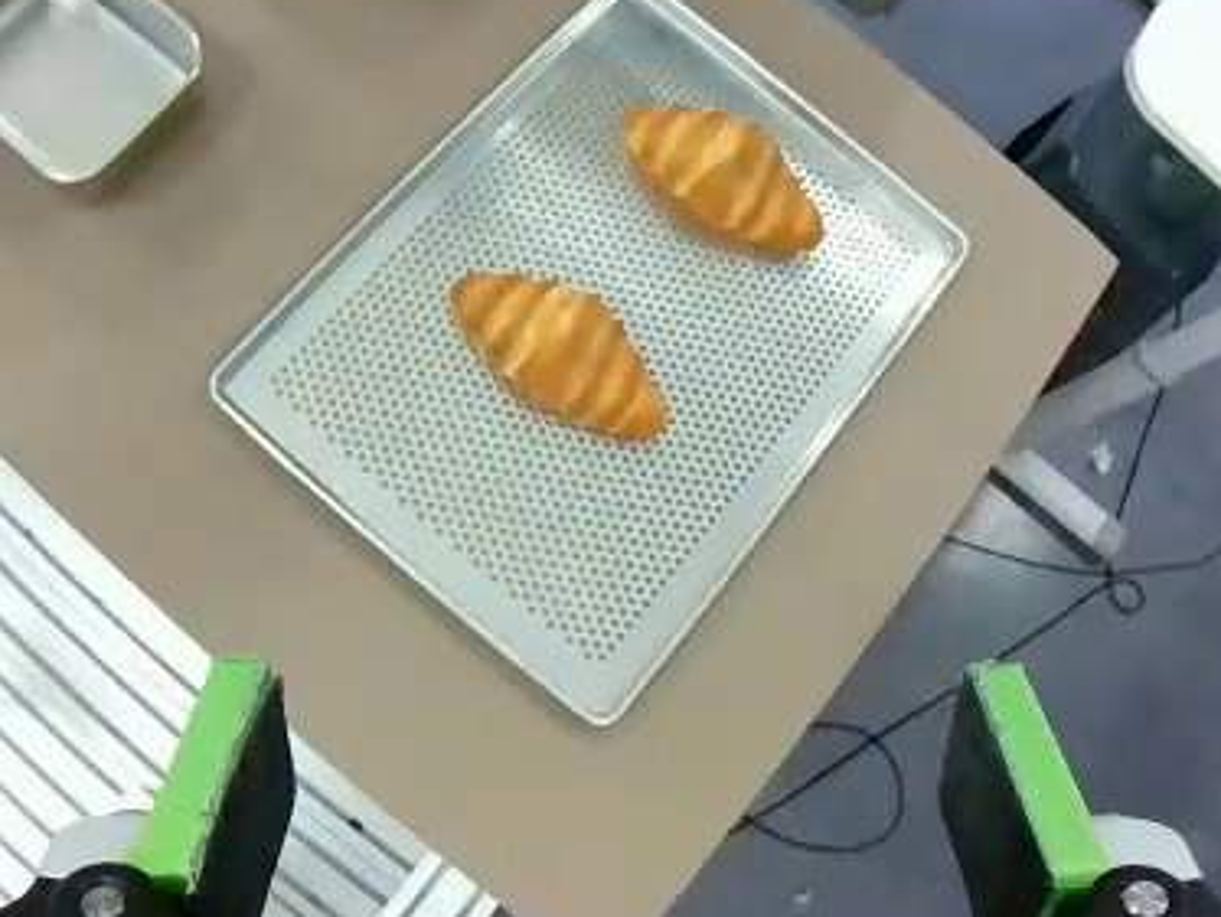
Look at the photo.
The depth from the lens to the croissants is 66.8 centimetres.
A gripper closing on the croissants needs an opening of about 7.3 centimetres.
